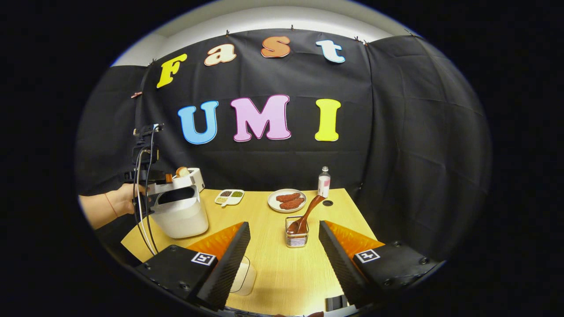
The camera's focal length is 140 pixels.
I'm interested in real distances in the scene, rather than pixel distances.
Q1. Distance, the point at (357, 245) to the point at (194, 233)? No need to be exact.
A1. around 58cm

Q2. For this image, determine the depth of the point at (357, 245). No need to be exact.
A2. around 8cm

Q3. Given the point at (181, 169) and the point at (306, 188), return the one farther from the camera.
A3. the point at (306, 188)

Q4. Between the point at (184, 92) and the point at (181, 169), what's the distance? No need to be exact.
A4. around 61cm

